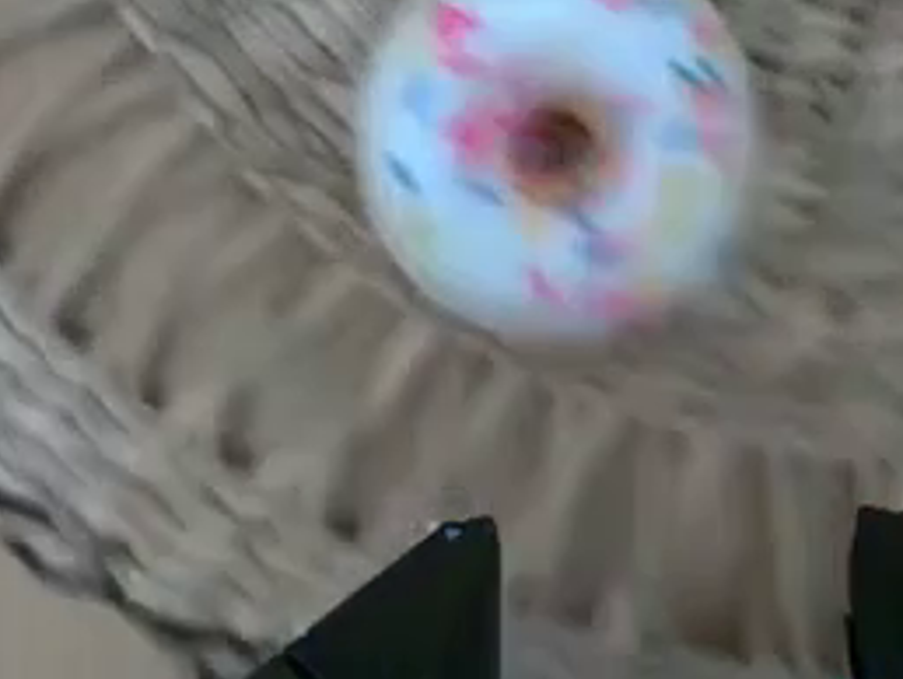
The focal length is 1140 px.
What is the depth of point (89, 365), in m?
0.149
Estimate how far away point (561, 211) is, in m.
0.130
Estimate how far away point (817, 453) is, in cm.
14.7
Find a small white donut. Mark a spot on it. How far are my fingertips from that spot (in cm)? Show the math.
Where the fingertips would meet: pixel (662, 543), depth ≈ 11.0 cm
Small white donut: pixel (554, 110), depth ≈ 13.0 cm
Forward = object depth - fingertip depth = 13.0 - 11.0 = 2.0 cm
Right of the fingertips ≈ -1.0 cm
Down from the fingertips ≈ -4.6 cm
Straight-line distance = sqrt(forward^2 + right^2 + down^2) = sqrt(2.0^2 + (-1.0)^2 + (-4.6)^2) = 5.1 cm
